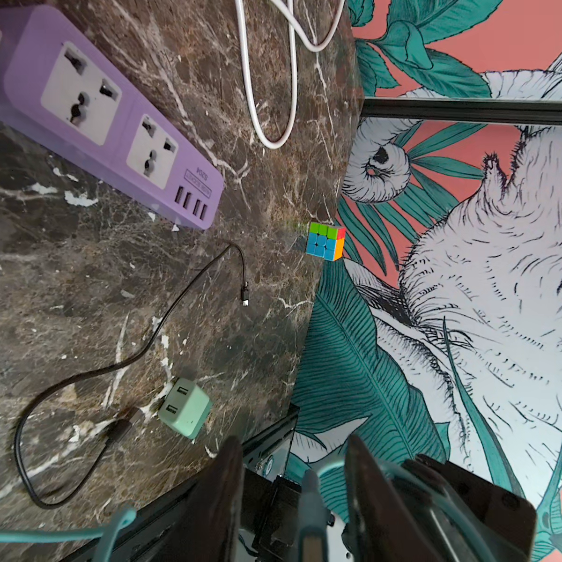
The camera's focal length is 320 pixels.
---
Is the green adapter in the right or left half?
left
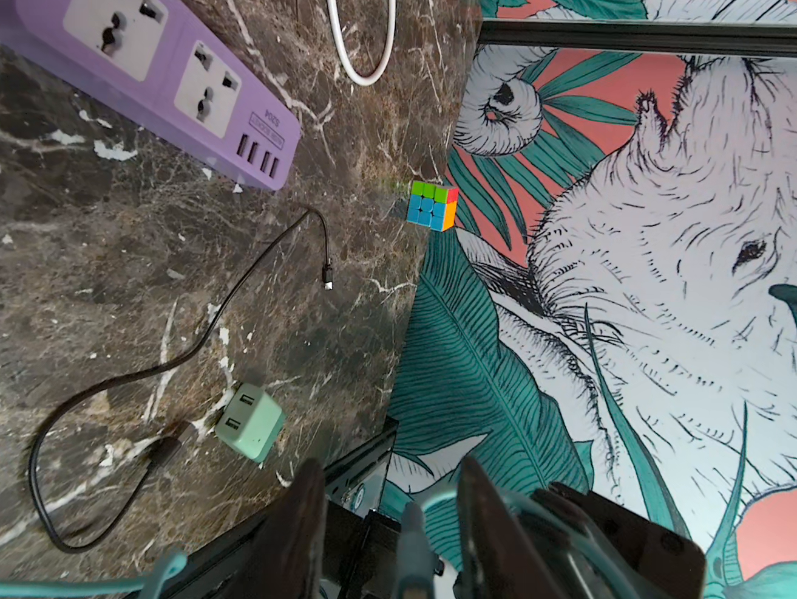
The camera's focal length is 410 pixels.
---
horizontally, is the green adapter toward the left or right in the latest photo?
left
